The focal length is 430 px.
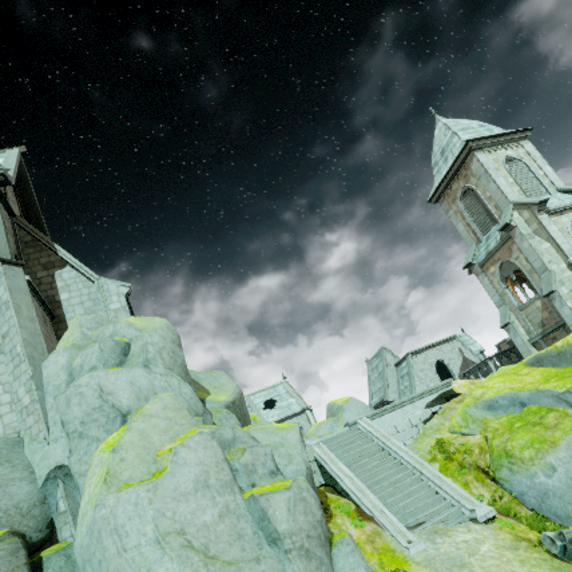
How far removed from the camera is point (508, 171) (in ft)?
91.6

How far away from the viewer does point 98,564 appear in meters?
7.57

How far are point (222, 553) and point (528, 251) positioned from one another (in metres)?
24.5

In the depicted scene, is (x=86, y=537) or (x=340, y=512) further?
(x=340, y=512)

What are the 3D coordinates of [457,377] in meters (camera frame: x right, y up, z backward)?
(17.69, -9.59, -42.59)

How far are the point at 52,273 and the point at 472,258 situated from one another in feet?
82.7

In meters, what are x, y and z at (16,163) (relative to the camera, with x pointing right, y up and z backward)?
(-12.98, 5.75, -21.82)

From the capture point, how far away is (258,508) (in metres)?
8.80

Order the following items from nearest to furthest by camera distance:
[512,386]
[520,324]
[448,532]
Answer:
[448,532]
[512,386]
[520,324]

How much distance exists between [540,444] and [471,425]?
328 centimetres

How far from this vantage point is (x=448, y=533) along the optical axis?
12185 mm

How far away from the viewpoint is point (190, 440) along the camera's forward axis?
9346 mm

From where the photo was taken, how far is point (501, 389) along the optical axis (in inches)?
708

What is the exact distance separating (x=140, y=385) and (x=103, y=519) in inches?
195

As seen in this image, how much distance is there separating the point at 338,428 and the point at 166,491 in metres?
20.9

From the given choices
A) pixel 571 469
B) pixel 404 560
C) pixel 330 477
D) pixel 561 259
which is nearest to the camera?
pixel 404 560

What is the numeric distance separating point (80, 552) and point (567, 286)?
85.0 feet

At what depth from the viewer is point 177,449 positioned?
896 cm

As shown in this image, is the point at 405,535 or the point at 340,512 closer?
the point at 405,535

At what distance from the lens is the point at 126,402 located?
1183 centimetres

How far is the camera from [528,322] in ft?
86.4

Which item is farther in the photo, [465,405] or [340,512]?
[465,405]

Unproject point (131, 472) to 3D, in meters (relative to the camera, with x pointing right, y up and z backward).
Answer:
(-3.14, -3.85, -8.54)
